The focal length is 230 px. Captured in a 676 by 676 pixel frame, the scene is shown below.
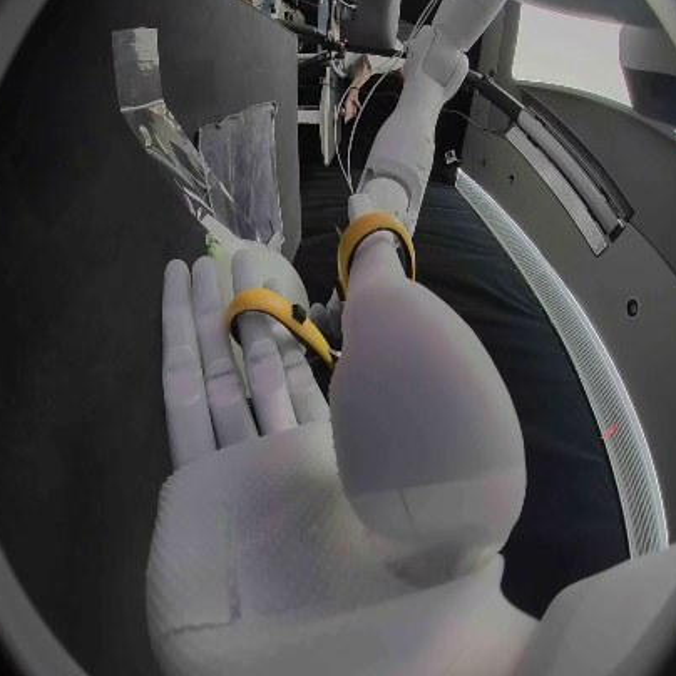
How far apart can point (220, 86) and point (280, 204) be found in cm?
33.8

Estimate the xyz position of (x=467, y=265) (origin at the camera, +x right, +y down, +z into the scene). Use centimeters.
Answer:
(96.3, -41.9, 146.2)

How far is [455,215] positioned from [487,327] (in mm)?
1223

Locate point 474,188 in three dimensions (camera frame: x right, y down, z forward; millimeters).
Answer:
(1503, -1294, 1966)

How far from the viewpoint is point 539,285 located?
4.058 ft

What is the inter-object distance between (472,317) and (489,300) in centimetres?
23.9

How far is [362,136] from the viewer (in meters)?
2.19

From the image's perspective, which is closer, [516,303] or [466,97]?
[516,303]

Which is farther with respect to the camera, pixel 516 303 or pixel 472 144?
pixel 472 144

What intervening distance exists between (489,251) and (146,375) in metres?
2.14

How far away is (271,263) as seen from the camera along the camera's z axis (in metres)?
0.25

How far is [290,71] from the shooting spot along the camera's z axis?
0.44m

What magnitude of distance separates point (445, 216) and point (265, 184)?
1.95 meters

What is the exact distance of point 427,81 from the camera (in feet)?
0.92

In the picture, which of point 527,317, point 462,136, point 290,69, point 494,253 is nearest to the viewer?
point 290,69

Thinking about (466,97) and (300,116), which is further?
(466,97)

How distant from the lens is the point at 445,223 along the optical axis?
1.78 m

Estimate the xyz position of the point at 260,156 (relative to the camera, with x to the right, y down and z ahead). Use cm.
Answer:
(-16.7, -30.3, 39.5)

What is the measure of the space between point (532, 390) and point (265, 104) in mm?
1471

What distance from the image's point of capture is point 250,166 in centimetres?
36.5

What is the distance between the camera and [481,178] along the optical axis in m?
1.85

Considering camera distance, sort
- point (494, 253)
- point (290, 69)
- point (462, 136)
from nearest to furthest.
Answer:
point (290, 69) < point (494, 253) < point (462, 136)

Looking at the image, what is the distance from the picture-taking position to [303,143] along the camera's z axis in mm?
2218
